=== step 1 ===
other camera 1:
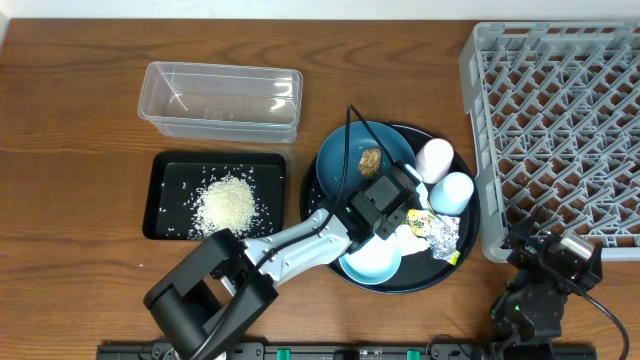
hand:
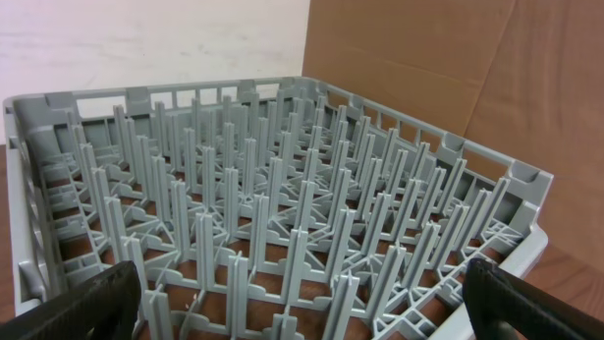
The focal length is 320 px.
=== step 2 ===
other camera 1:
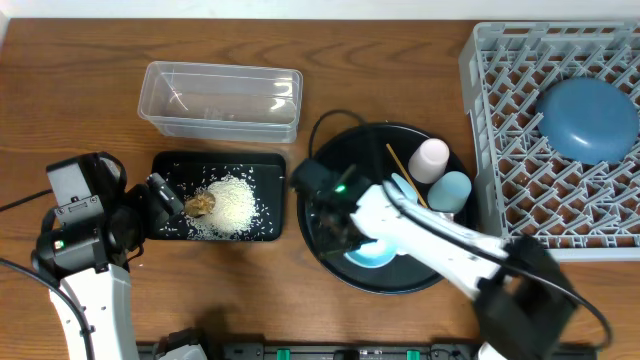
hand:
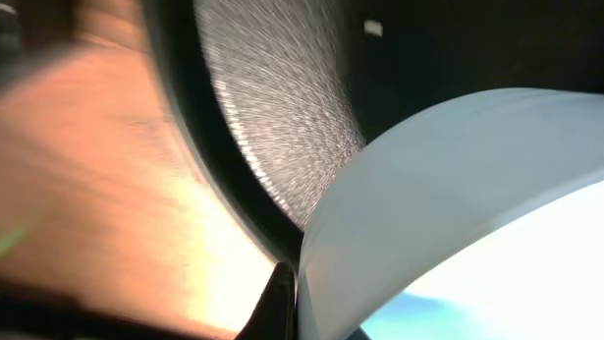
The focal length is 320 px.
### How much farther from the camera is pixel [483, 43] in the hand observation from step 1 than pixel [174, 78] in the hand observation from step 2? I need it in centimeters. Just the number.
30.1

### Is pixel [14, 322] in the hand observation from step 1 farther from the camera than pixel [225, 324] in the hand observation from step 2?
no

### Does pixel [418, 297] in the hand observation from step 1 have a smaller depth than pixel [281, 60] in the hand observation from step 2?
no

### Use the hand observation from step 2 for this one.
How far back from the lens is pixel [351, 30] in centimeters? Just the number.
12.8

